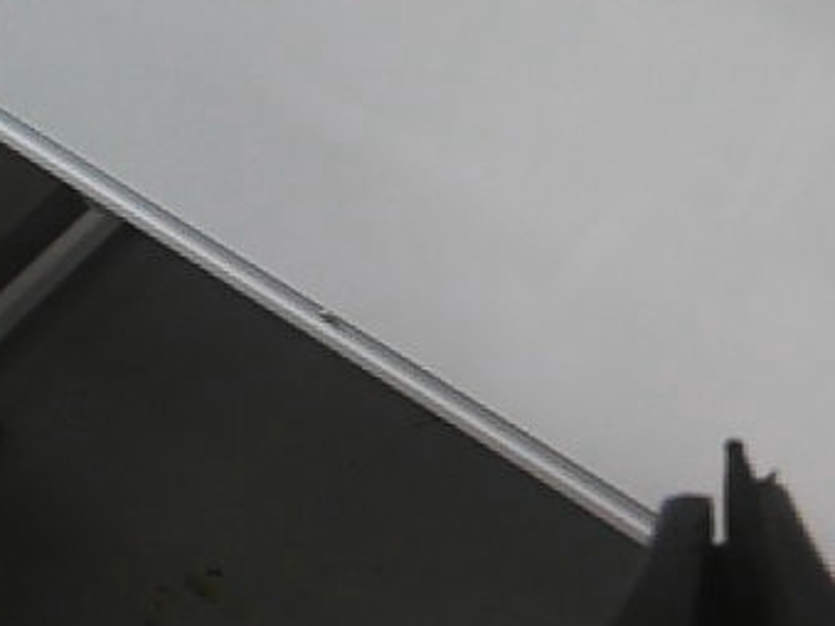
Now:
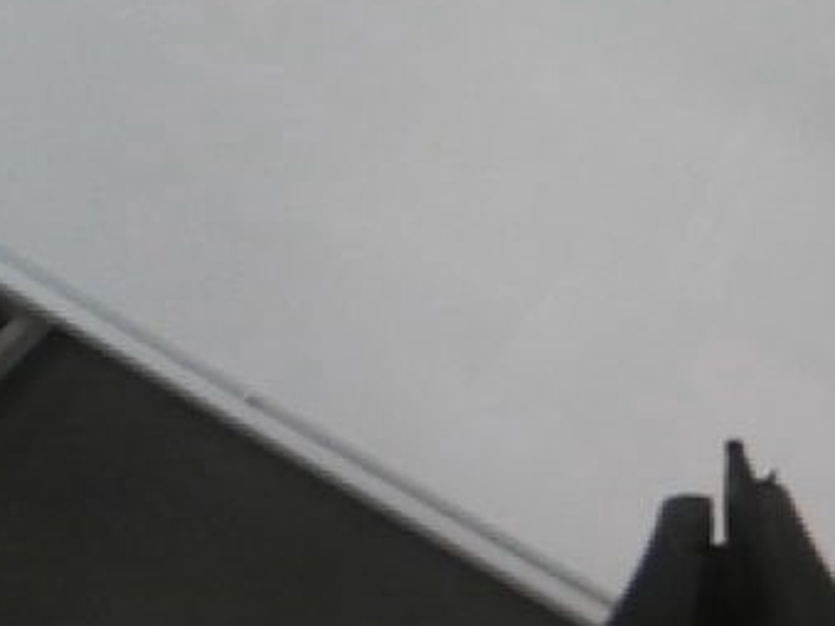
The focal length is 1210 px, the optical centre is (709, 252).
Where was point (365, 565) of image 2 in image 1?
[426, 459]
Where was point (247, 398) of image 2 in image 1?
[322, 316]
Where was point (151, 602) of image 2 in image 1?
[223, 483]
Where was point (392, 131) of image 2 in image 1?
[468, 69]
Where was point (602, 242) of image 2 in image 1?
[670, 189]
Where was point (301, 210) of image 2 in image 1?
[377, 141]
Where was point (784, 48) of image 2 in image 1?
out of view
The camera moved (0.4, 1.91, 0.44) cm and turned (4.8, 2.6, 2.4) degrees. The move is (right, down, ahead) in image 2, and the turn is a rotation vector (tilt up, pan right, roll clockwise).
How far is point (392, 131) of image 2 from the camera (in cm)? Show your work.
Match in image 1: (468, 69)
Lens distortion: small
Corrected for the turn = (468, 69) rotated by (-4.8, -2.6, -2.4) degrees = (407, 182)
Shift in y = 182 - 131 = 51 px
Pixels from centre = 182 - 252 = -70 px
Depth = (focal length * move down - pixels from centre * move ahead) / shift = (1210 * 1.91 - (-70) * 0.44) / 51 = (2311.1 - (-30.8)) / 51 = 2341.9 / 51 = 45.9 cm
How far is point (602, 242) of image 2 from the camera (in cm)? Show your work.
Match in image 1: (670, 189)
Lens distortion: small
Corrected for the turn = (670, 189) rotated by (-4.8, -2.6, -2.4) degrees = (614, 293)
Shift in y = 293 - 242 = 51 px
Pixels from centre = 293 - 252 = 41 px
Depth = (focal length * move down - pixels from centre * move ahead) / shift = (1210 * 1.91 - 41 * 0.44) / 51 = (2311.1 - 18.04) / 51 = 2293.06 / 51 = 45.0 cm
